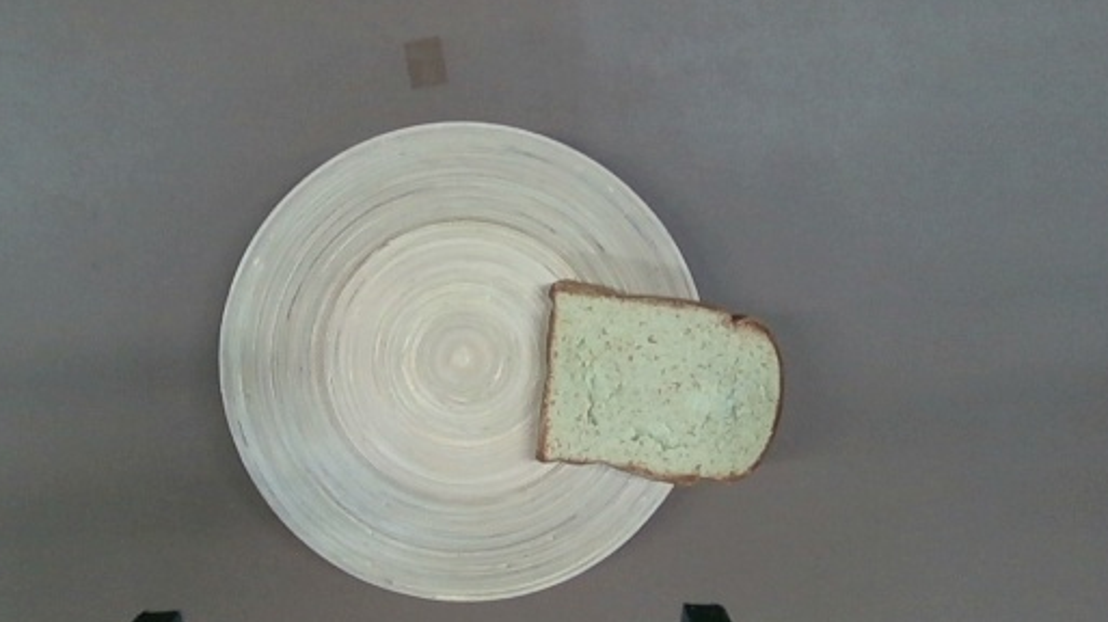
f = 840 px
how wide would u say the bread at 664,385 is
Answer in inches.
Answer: 5.5 in
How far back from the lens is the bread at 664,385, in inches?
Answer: 19.7 in
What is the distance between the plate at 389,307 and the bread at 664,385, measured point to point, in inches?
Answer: 7.0 in
